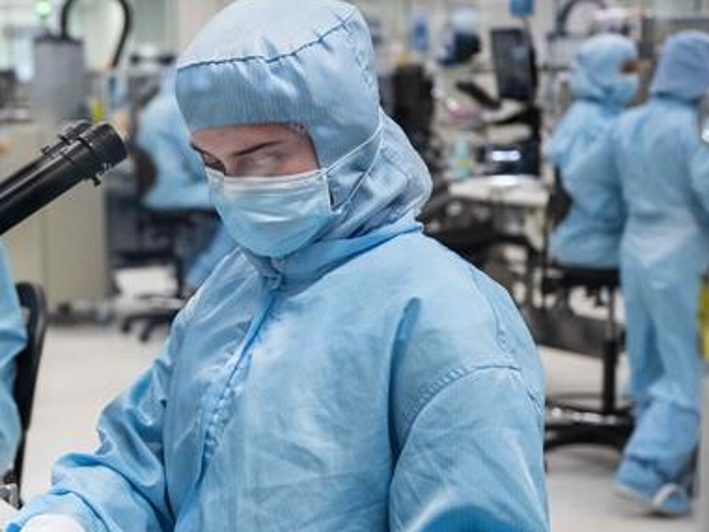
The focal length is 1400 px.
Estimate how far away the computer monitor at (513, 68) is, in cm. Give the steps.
Opposite edges: (511, 27), (516, 100)
Actual size ≈ 29.5 cm
Size in the image = √((516 - 511)² + (100 - 27)²) = 73 px
Distance from the camera = focal length × actual size / size in the image = 1400 × 29.5 / 73 = 565.8 cm
